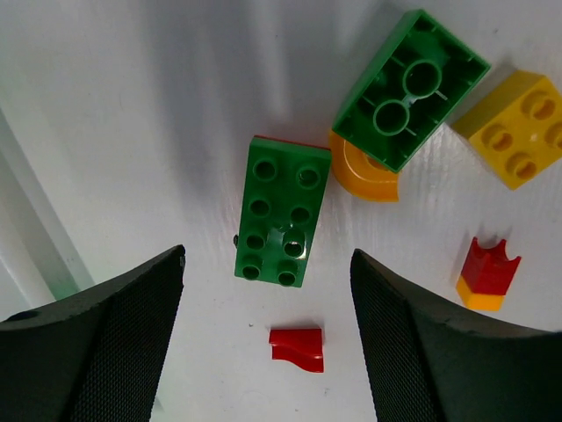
- Let me know the depth of the green studded brick at pixel (277, 212).
Options: 97.8cm | 13.8cm | 26.5cm | 51.0cm
- 13.8cm
- camera distance: the orange half-disc at pixel (362, 172) less than the upturned green brick at pixel (412, 88)?
Options: No | Yes
- No
- How far is the orange half-disc at pixel (362, 172) to the spot at pixel (452, 345)?
Options: 15.9cm | 9.9cm | 6.1cm
- 9.9cm
- how far away is the green studded brick at pixel (277, 212) from the yellow brick at pixel (518, 127)
Options: 9.5cm | 19.8cm
- 9.5cm
- Nearer to camera: the yellow brick at pixel (518, 127), or the spot at pixel (452, 345)?
Options: the yellow brick at pixel (518, 127) | the spot at pixel (452, 345)
- the spot at pixel (452, 345)
